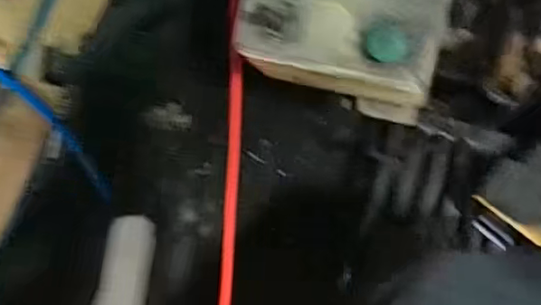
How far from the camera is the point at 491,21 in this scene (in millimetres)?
1076

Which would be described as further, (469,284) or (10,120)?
(10,120)

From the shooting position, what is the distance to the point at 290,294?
142.9 centimetres

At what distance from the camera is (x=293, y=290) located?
1.432 m

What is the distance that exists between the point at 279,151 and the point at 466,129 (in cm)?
44.3

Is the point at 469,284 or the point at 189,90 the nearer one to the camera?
the point at 469,284

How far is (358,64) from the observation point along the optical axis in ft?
2.164

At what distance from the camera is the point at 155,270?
1.401 metres

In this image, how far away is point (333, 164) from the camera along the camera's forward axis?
140.7 centimetres

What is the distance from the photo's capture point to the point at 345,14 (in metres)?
0.642

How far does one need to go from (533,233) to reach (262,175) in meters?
0.670

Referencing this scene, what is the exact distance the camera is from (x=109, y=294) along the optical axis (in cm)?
48.8

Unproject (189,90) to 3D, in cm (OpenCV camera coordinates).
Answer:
(-20.5, -15.9, 151.6)

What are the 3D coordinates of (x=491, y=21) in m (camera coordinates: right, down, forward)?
(0.419, -0.248, 1.076)

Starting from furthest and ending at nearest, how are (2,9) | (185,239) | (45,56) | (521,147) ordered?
(185,239) > (521,147) > (45,56) > (2,9)

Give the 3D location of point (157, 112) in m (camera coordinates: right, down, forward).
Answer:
(-0.285, -0.103, 1.520)

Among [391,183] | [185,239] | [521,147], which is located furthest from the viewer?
[185,239]

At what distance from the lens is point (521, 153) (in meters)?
1.021

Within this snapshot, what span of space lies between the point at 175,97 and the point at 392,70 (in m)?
0.950

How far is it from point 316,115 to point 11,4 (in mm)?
778

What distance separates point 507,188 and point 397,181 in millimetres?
218

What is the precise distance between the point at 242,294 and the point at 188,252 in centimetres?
16.8
